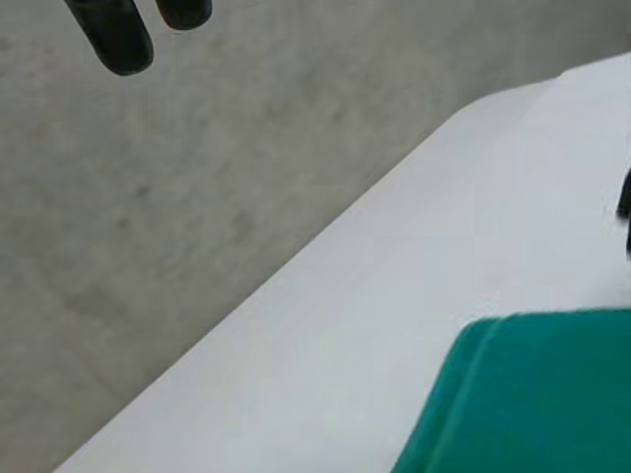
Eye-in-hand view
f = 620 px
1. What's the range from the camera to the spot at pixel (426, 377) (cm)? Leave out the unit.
40.7
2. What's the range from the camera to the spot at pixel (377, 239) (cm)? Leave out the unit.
66.5
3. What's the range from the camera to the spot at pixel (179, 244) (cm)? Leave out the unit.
70.0
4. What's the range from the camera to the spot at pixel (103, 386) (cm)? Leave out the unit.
65.1
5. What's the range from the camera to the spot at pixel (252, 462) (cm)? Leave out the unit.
43.7
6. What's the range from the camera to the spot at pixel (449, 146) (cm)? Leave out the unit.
80.8
